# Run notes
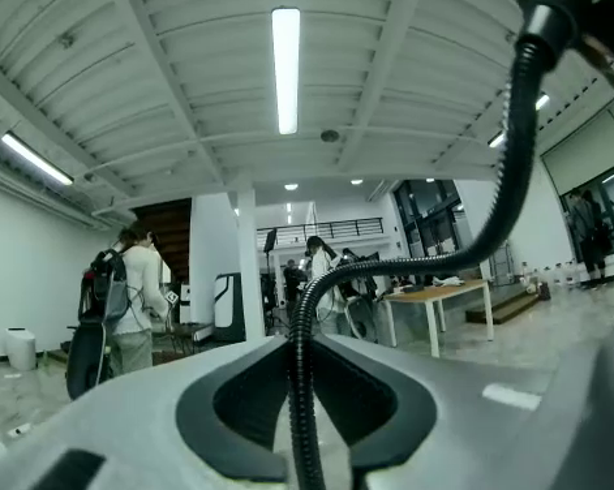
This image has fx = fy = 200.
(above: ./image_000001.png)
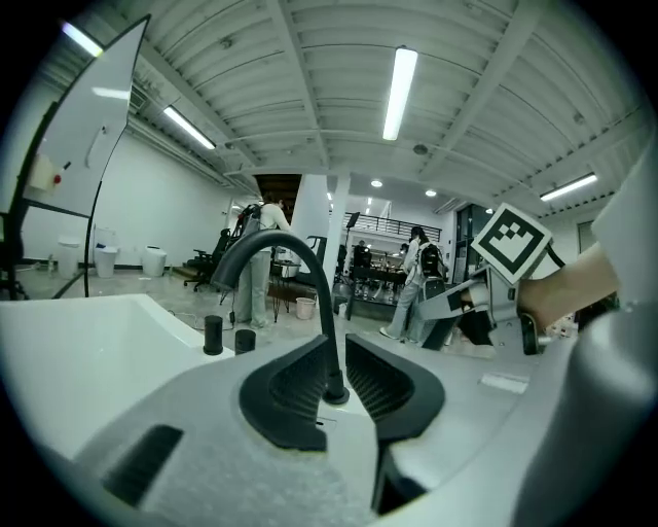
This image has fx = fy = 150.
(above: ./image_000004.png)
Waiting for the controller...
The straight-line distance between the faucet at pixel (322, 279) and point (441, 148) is 2.7 meters.
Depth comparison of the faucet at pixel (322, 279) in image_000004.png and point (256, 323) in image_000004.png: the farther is point (256, 323) in image_000004.png.
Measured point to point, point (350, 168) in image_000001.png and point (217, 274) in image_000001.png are 2.8 meters apart.
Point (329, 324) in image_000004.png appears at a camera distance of 0.3 meters.
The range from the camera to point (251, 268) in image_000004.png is 1.5 meters.
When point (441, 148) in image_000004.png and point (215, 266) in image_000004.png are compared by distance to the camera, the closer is point (441, 148) in image_000004.png.
